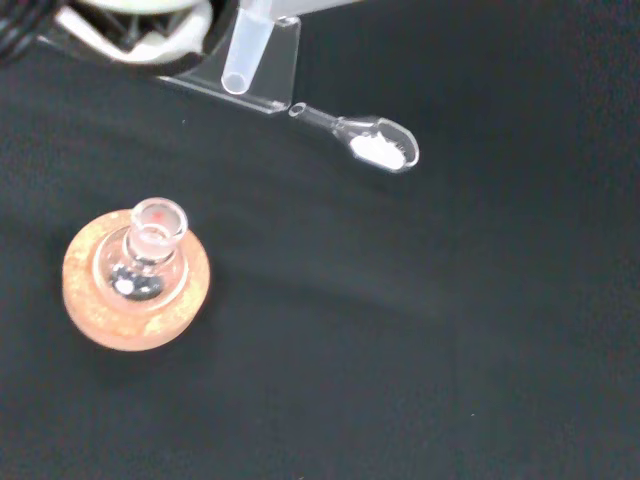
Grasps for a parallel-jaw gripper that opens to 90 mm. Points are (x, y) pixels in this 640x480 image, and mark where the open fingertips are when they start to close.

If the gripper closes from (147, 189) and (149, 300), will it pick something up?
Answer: Yes

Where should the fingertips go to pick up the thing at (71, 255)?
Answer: [[96, 203], [218, 247]]

